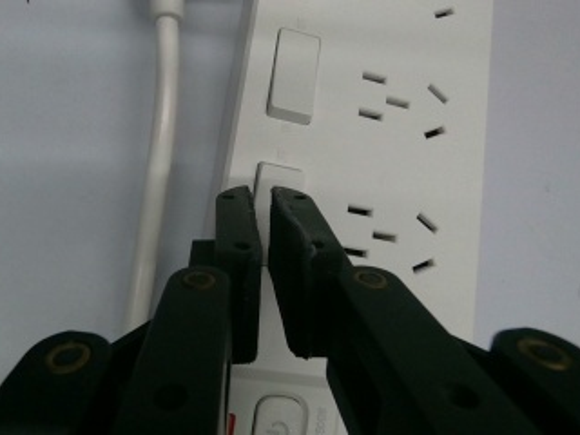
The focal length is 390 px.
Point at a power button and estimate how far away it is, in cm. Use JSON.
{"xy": [280, 412], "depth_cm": 10.5}
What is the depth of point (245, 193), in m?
0.096
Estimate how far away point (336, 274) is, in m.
0.074
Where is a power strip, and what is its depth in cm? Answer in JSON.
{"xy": [354, 120], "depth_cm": 12.2}
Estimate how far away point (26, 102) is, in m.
0.128
